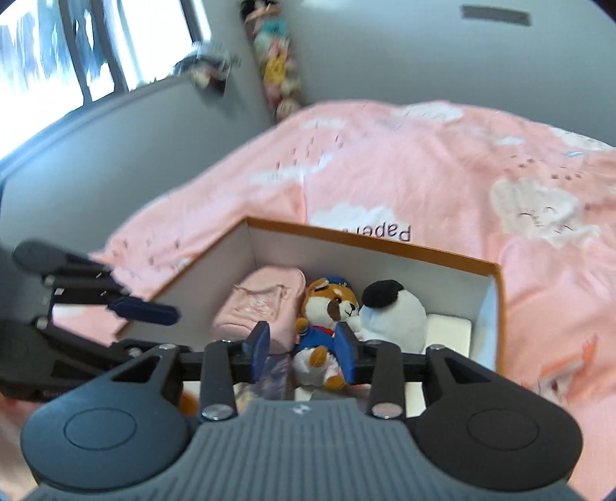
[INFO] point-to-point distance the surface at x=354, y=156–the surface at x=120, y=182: 1.24 metres
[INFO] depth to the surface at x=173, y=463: 0.04 metres
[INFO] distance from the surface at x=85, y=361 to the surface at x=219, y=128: 1.80 metres
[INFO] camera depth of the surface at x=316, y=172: 0.51 metres
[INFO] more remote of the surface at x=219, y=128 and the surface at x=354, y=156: the surface at x=219, y=128
